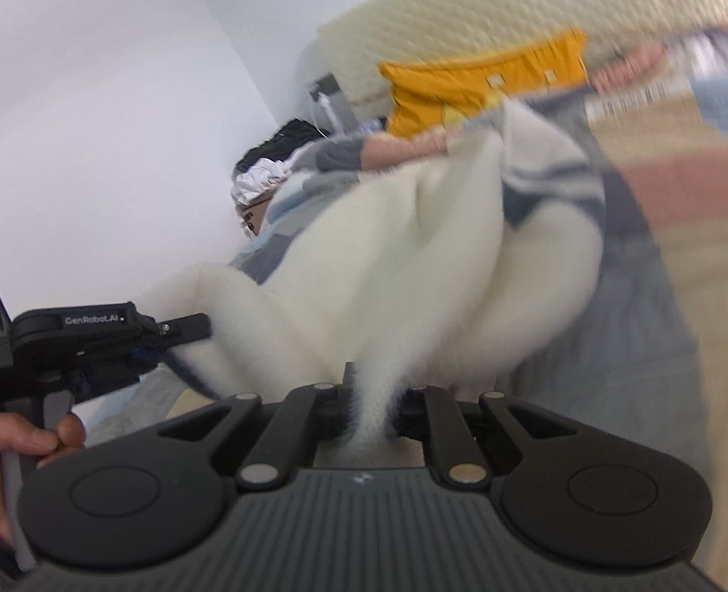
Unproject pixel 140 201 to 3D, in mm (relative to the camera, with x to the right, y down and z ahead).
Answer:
(-796, -331, 1059)

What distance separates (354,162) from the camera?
81.7 centimetres

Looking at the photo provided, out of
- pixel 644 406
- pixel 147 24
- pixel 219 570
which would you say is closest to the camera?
pixel 219 570

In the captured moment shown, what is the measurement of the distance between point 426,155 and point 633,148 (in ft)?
1.45

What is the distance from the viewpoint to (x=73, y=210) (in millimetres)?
845

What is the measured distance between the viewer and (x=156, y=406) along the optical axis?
19.20 inches

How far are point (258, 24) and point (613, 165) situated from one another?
155.6cm

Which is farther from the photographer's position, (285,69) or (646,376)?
(285,69)

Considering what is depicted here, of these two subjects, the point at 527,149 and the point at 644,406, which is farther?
the point at 527,149

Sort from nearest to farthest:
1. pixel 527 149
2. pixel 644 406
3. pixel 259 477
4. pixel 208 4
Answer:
pixel 259 477, pixel 644 406, pixel 527 149, pixel 208 4

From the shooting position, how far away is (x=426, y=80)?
0.91 metres

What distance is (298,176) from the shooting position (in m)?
0.96

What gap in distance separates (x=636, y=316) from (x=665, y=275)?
0.201ft

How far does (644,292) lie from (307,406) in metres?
0.31

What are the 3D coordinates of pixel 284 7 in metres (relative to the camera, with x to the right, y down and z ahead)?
(-0.342, -1.223, 1.120)

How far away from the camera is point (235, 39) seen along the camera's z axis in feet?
4.28

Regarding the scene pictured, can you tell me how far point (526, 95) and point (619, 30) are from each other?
1.647 feet

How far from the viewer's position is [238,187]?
1322 millimetres

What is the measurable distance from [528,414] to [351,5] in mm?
1490

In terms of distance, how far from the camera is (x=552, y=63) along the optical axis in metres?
0.69

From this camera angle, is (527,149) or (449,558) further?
(527,149)

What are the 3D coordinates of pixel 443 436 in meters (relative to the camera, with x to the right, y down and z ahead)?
(0.017, 0.031, 0.072)

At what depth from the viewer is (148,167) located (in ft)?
3.53
